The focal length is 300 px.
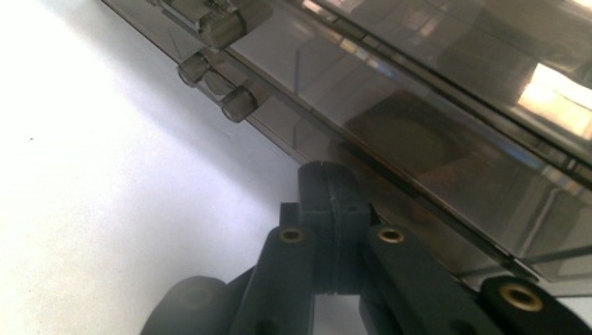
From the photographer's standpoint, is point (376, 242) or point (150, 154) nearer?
point (376, 242)

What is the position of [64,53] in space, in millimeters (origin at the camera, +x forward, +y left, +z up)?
(147, 113, 55)

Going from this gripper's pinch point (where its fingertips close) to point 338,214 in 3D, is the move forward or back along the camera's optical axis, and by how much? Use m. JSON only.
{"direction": "back", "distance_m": 0.041}

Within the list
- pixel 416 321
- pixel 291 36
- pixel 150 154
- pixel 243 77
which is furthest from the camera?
pixel 150 154

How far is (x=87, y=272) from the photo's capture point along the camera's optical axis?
105mm

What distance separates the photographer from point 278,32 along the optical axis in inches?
2.95

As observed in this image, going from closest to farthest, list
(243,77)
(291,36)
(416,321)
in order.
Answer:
(416,321), (291,36), (243,77)

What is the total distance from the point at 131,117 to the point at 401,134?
118 mm

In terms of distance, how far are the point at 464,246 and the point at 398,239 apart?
0.02 metres

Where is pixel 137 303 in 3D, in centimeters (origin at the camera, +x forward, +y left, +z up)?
(10.1, 5.3, -4.6)

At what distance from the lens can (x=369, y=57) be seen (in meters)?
0.06

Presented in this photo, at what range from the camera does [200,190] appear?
0.386 feet

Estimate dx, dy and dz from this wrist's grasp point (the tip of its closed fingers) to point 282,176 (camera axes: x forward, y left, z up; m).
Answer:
(0.008, 0.014, 0.003)

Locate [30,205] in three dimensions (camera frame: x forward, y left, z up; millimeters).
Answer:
(116, 102, -15)

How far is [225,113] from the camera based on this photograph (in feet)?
0.37

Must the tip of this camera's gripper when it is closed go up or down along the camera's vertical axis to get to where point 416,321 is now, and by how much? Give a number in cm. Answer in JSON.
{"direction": "down", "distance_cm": 1.8}

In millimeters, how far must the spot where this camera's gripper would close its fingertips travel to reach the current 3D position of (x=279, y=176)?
17

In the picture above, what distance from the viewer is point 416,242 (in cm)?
6.4

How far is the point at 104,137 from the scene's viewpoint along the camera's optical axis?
128 mm

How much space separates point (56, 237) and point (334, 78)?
114 millimetres

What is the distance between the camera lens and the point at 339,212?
7.1cm

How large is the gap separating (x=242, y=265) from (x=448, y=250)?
6.6cm

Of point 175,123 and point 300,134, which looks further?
point 175,123

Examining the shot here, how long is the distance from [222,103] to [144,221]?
0.173ft

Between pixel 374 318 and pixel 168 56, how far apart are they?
5.58 inches

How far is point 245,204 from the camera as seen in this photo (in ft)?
0.38
